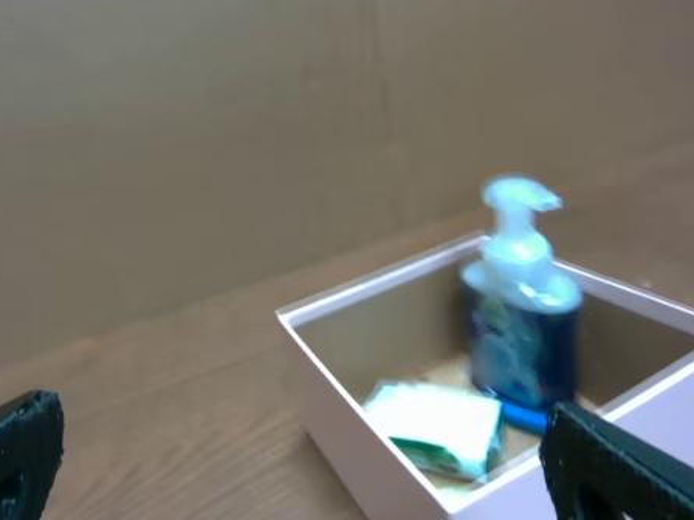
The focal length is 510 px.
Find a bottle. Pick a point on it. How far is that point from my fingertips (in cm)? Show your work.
Where the fingertips would meet: pixel (295, 420), depth ≈ 9.5 cm
Bottle: pixel (521, 293), depth ≈ 32.2 cm
Forward = object depth - fingertip depth = 32.2 - 9.5 = 22.7 cm
Right of the fingertips ≈ 14.3 cm
Down from the fingertips ≈ -0.1 cm
Total distance = √(forward² + right² + down²) = √(22.7² + 14.3² + (-0.1)²) = 26.8 cm
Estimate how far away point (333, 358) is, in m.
0.38
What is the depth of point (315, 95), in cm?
61.6
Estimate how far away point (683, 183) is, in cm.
65.1
